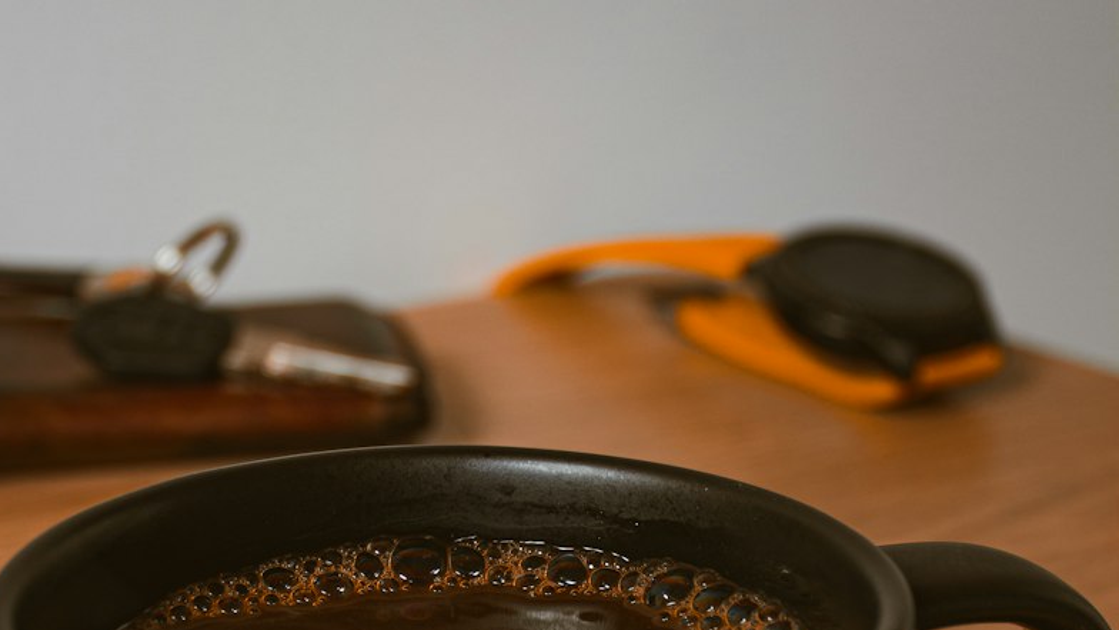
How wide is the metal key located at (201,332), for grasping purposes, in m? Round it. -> about 0.03 m
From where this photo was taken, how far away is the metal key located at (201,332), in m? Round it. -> about 0.55 m
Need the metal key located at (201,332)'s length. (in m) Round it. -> about 0.06 m
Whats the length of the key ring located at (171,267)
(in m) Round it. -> about 0.03 m
